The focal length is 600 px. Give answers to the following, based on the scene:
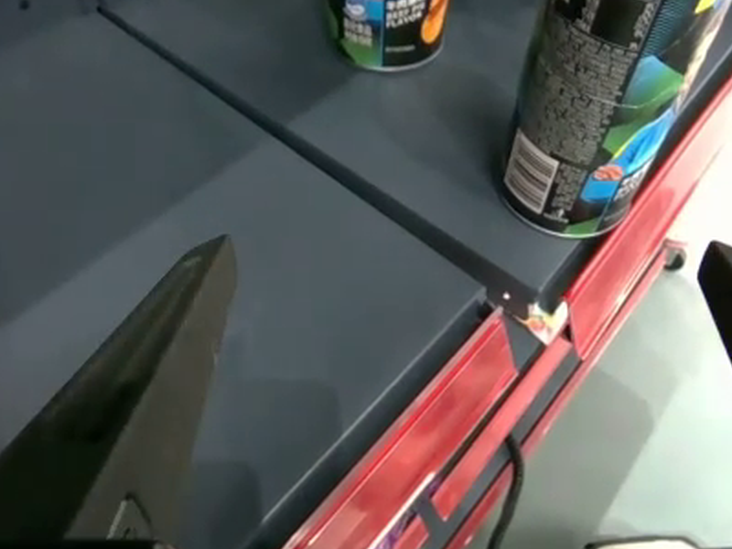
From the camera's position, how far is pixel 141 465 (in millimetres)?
86

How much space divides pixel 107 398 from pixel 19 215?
0.233 metres

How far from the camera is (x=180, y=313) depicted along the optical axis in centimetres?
10.3

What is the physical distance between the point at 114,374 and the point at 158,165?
9.06 inches

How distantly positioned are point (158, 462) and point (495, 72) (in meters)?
0.308

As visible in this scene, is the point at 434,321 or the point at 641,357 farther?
the point at 641,357

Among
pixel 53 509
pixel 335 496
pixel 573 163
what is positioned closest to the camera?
pixel 53 509

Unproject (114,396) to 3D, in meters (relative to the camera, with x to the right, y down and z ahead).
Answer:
(-0.035, 0.017, 0.088)

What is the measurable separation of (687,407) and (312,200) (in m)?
1.151

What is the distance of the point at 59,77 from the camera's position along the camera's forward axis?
1.106 feet

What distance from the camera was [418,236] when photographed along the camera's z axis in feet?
0.958

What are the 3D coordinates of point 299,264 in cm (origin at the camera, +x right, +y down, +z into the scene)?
(-2.9, -0.4, 27.0)

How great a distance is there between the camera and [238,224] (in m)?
0.282

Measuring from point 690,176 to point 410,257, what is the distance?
188mm

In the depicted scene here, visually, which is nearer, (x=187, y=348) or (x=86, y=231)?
(x=187, y=348)

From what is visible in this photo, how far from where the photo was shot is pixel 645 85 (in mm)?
211

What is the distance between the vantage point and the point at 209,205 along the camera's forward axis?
288mm

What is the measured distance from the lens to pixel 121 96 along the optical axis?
330 mm

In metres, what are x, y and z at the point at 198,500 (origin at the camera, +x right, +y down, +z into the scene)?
(-0.057, 0.078, 0.213)

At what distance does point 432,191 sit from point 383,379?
10.3 centimetres

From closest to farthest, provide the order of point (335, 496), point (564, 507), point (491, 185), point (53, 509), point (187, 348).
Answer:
point (53, 509) → point (187, 348) → point (335, 496) → point (491, 185) → point (564, 507)

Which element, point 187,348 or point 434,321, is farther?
point 434,321

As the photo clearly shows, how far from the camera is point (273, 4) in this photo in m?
0.378
